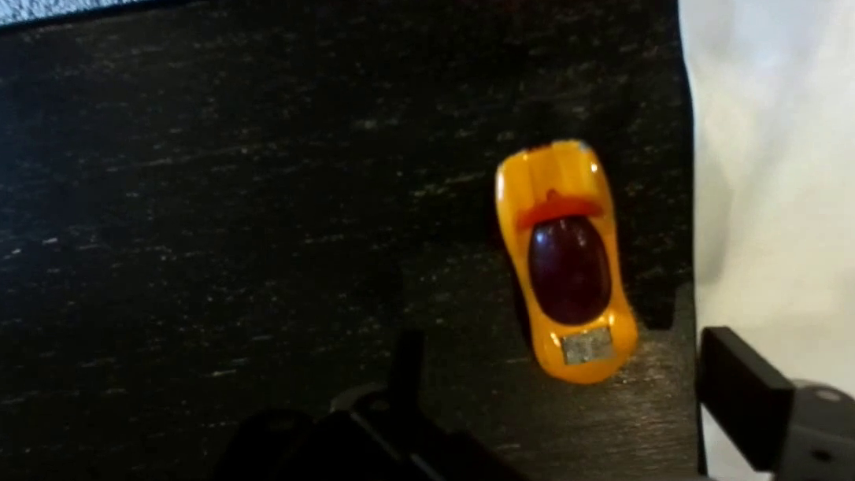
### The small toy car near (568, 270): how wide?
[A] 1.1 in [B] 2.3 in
[A] 1.1 in

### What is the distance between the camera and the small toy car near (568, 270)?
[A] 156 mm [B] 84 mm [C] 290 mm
[A] 156 mm

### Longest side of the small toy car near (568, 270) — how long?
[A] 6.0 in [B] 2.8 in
[B] 2.8 in

